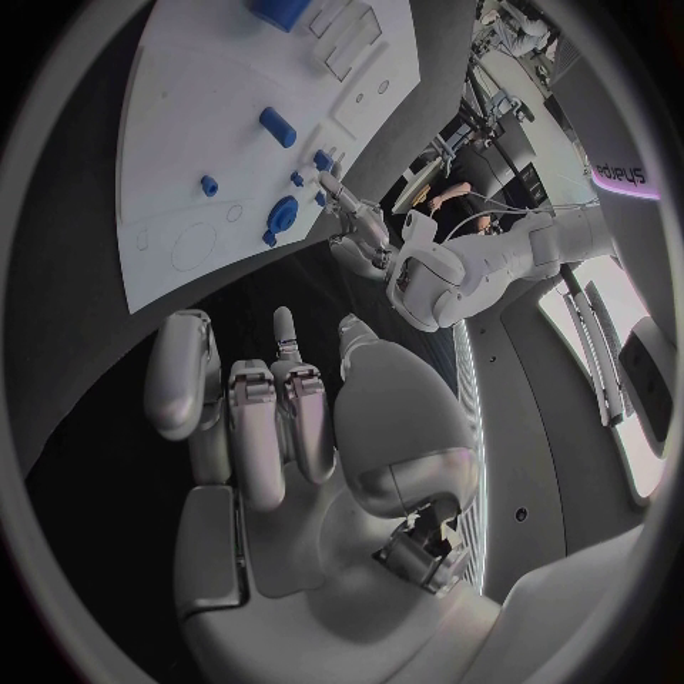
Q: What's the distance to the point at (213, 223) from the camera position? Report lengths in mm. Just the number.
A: 185
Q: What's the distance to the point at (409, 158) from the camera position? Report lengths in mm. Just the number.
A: 549
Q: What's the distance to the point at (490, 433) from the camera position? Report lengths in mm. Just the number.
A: 1301
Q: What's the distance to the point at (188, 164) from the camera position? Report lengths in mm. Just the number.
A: 100
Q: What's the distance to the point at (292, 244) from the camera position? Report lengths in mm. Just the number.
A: 440
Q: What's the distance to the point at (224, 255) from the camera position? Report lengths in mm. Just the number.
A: 248
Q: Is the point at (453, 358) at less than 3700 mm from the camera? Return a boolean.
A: true
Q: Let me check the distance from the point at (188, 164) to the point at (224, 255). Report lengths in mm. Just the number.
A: 157
